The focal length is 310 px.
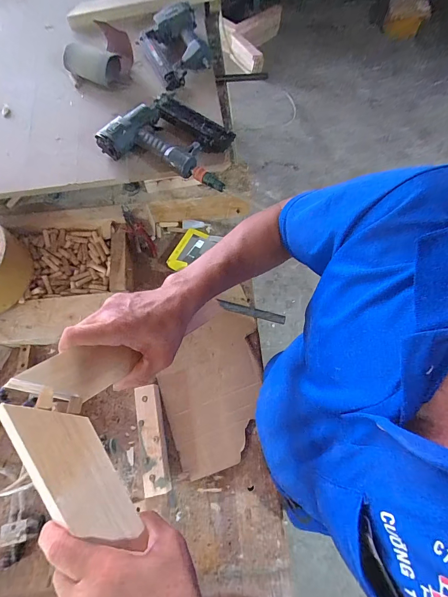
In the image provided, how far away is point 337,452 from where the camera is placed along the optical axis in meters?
0.285

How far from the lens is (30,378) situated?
28.2cm

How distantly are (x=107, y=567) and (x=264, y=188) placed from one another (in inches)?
73.16

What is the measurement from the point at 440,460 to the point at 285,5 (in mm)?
2916

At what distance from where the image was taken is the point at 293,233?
15.46 inches

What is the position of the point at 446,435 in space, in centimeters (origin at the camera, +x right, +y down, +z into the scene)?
(14.5, 8.9, 19.9)

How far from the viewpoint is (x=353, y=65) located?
1.972 metres

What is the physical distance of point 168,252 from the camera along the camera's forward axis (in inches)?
33.54

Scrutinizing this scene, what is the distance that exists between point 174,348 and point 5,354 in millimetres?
590

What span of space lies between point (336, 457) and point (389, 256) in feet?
0.622

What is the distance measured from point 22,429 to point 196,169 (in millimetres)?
558

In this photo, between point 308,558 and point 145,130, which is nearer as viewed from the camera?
point 145,130

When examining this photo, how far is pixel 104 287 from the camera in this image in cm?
76.0

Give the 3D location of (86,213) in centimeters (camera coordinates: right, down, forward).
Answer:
(-34.3, -21.2, 76.3)

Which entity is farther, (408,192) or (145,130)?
(145,130)

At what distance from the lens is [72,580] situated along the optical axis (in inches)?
9.20

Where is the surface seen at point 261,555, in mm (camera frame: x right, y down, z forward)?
(72, 494, 587)

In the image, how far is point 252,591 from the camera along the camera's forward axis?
580 millimetres

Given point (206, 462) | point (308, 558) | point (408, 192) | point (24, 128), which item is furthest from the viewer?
point (308, 558)

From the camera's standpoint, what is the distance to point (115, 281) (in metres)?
0.725

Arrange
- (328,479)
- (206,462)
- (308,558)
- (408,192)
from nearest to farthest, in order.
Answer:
(408,192), (328,479), (206,462), (308,558)

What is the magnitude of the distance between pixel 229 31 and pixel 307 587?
309.4 cm

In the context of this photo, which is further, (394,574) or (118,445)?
(118,445)
